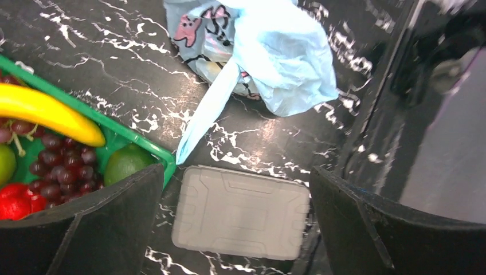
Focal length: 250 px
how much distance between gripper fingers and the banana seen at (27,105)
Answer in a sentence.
Distance is 11.3 inches.

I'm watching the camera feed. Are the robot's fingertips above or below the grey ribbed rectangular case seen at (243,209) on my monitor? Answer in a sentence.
The robot's fingertips appear above the grey ribbed rectangular case seen at (243,209) in the picture.

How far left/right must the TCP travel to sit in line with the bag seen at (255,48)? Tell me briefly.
0.9 inches to the right or so.

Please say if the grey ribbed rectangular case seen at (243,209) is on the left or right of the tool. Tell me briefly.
Right, judging by the image.

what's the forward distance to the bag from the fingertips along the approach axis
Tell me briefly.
7.1 inches or so.

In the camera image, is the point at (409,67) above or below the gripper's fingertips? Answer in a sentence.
In the camera image, the point at (409,67) is above the gripper's fingertips.

